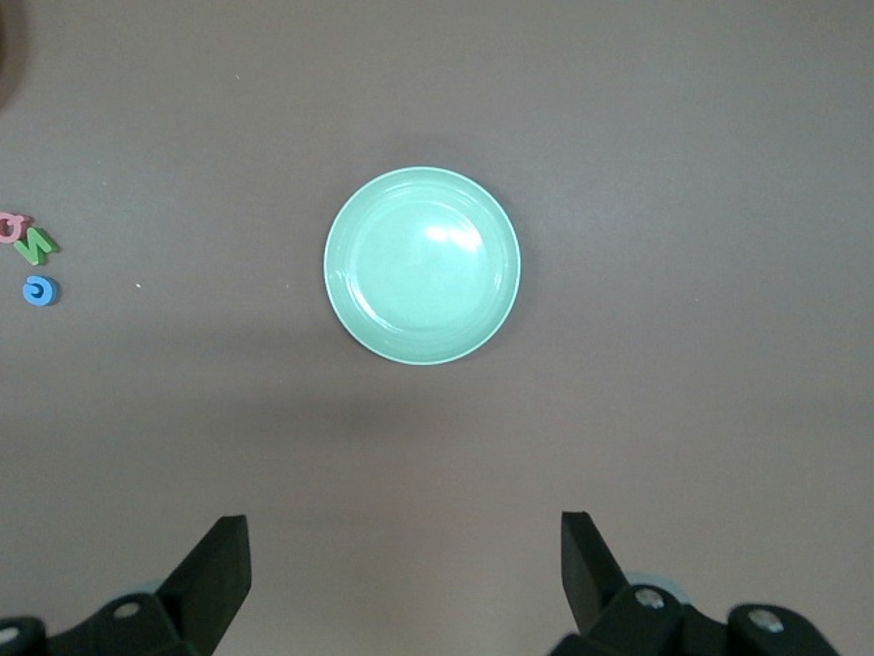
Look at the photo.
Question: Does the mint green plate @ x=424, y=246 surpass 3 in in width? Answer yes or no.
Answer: Yes

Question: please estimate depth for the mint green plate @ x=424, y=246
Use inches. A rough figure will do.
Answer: Approx. 22 in

